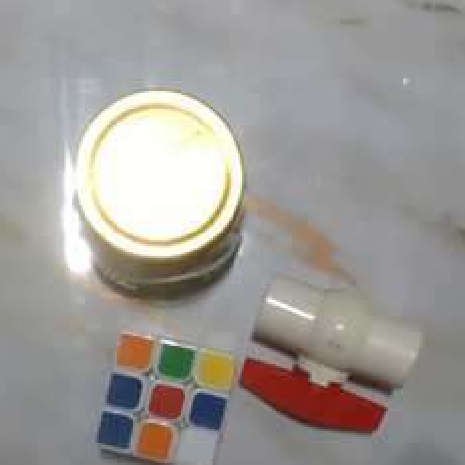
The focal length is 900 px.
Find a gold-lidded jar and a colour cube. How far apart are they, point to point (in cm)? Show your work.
Gold-lidded jar: pixel (161, 175), depth ≈ 37.0 cm
Colour cube: pixel (161, 426), depth ≈ 39.9 cm
Offset in the image plane ≈ 10.7 cm
Depth offset = 39.9 - 37.0 = 2.9 cm
Straight-line distance = sqrt(offset in the image plane^2 + depth offset^2) = sqrt(10.7^2 + 2.9^2) = 11.1 cm
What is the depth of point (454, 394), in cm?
45.9
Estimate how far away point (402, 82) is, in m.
0.46
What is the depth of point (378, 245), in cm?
46.0
